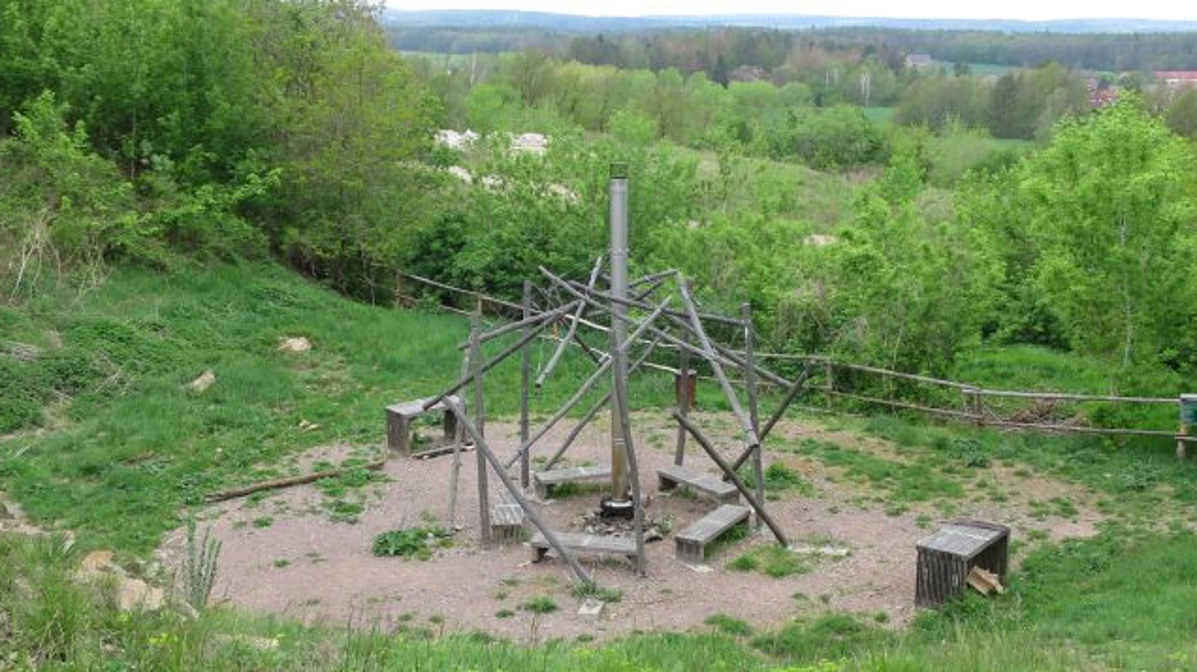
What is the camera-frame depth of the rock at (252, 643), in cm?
556.2
